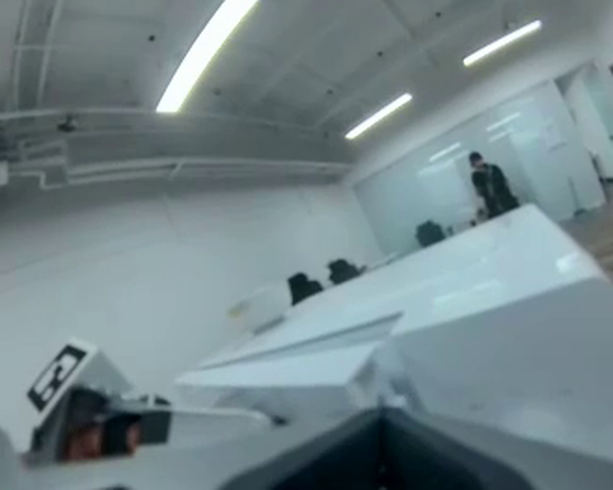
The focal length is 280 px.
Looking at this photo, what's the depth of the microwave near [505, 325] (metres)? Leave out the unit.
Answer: 0.09
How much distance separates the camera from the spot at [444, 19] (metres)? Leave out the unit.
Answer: 3.37
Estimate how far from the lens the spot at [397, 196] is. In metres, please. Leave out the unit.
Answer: 5.39
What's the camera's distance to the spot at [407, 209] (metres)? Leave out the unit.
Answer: 5.32
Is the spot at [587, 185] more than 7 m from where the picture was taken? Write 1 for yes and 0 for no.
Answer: 0
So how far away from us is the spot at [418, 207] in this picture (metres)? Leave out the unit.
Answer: 5.17
